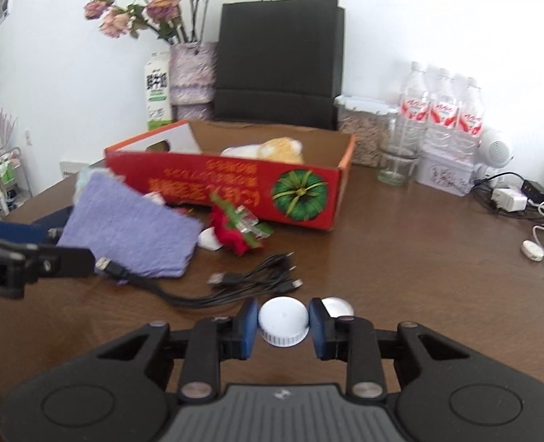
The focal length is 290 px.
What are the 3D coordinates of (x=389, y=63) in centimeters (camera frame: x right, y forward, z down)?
(24.5, 51.5, -33.8)

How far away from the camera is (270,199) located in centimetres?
31.6

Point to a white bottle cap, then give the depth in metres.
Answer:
(283,323), 0.128 metres

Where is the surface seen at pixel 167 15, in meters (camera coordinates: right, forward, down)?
(-0.217, 0.456, -0.421)

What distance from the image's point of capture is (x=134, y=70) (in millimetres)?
743

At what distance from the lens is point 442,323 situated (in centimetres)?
21.0

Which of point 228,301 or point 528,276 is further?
point 528,276

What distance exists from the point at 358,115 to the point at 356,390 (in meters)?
0.518

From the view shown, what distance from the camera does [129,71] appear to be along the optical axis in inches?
29.58

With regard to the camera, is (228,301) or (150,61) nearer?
(228,301)

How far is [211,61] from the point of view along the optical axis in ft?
1.852

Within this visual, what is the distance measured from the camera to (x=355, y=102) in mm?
480

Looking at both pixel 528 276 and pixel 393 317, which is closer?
pixel 393 317

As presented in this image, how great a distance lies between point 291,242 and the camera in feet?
1.019

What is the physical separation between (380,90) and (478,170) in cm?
27.3

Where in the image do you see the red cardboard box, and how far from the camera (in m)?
(243, 189), 0.320 m

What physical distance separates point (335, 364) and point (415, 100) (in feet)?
1.675

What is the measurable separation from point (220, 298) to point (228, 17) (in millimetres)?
554

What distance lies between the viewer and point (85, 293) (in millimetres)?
229
